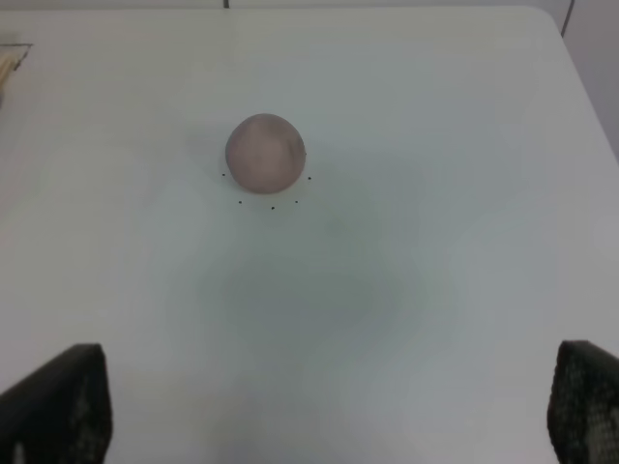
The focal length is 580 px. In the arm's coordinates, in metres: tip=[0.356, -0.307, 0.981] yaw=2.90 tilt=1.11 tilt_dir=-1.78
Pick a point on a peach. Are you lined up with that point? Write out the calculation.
Peach: at (266, 153)
Spot straight below the gripper: below the picture
Gap right in the picture ≈ -0.046 m
Gap up in the picture ≈ 0.291 m
Picture right, in the arm's axes = (cos(yaw), sin(yaw)) = (cos(2.90), sin(2.90)) = (-0.971, 0.239)
Picture up, in the arm's axes = (-sin(yaw), cos(yaw)) = (-0.239, -0.971)
Move = gap right × picture right + gap up × picture up = -0.046 × (-0.971, 0.239) + 0.291 × (-0.239, -0.971) = (-0.025, -0.294) m
Goal = tip + move = (0.356, -0.307) + (-0.025, -0.294) = (0.331, -0.601) m
Length of the move = √((-0.025)² + (-0.294)²) = 0.295 m
Lined up (within 0.02 m)? 0.295 ≥ 0.02, so no
